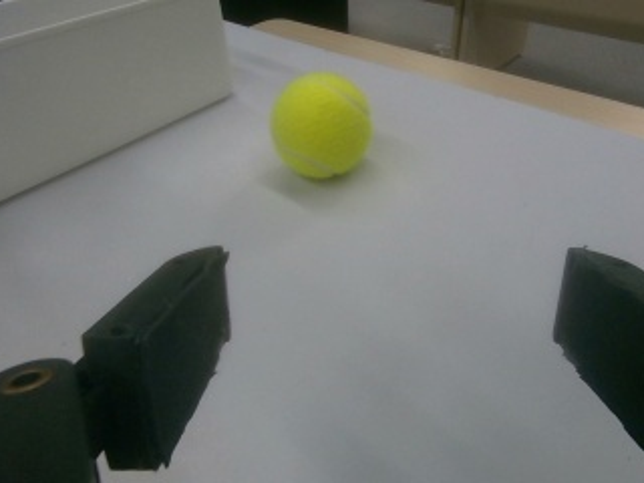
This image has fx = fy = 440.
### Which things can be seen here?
tennis ball, white box, table, gripper fingers

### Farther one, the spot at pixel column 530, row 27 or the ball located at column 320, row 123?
the spot at pixel column 530, row 27

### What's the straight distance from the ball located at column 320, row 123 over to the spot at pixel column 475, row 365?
16.1 cm

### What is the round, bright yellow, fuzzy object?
a tennis ball

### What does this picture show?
A robot gripper's two dark fingers are open over a pale tabletop, with a tennis ball and part of a white box further back.

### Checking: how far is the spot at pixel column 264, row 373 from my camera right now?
20.3 cm

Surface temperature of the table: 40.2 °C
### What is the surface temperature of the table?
The table's surface temperature is 40.2 °C.

